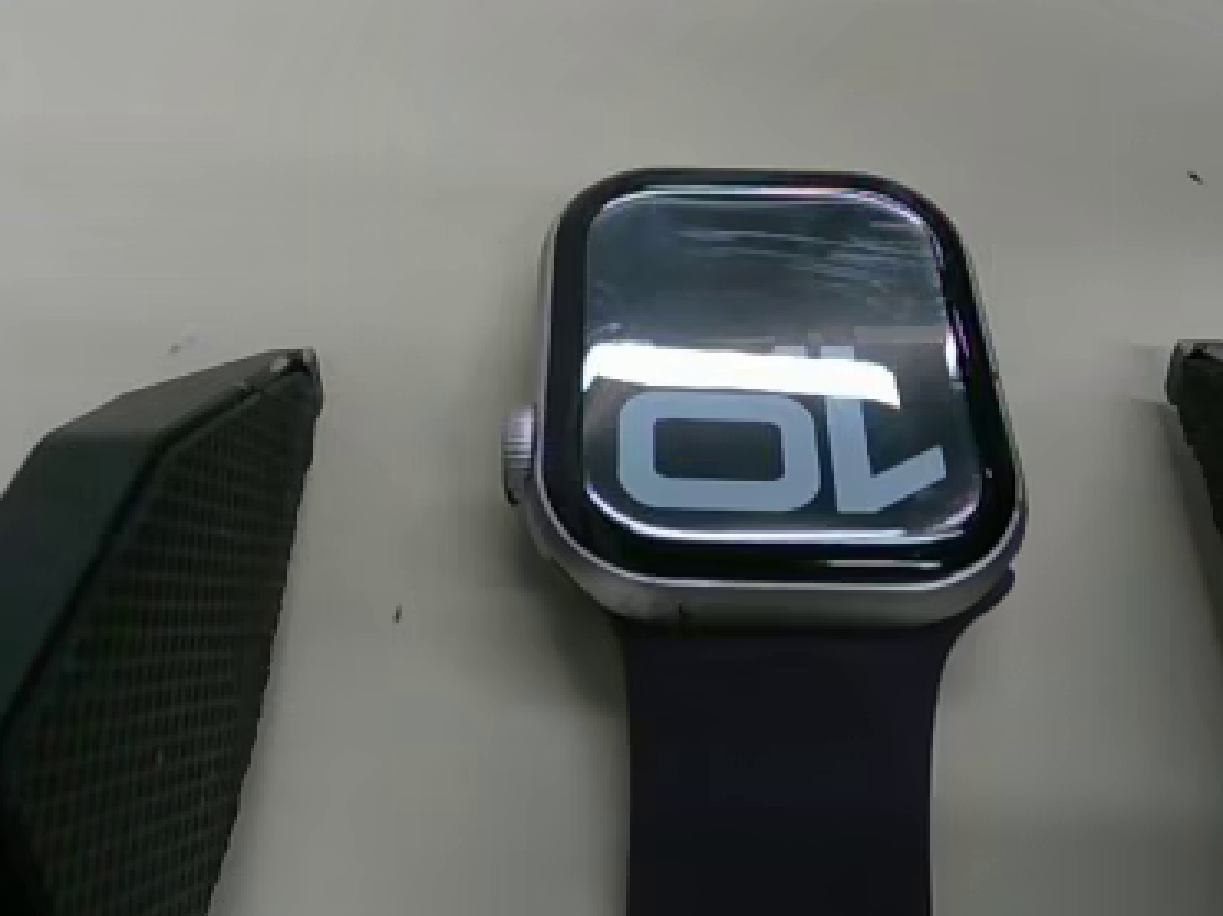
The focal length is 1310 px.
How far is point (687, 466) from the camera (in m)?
0.090
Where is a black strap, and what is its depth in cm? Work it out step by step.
Location: (782, 746)
Opposite edges: (632, 839), (929, 837)
Size in the image = √((929 - 632)² + (839 - 837)²) = 297 px
Physical size ≈ 1.9 cm
Depth = focal length × physical size / size in the image = 1310 × 1.9 / 297 = 8.4 cm
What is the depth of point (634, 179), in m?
0.107
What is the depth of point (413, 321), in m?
0.112
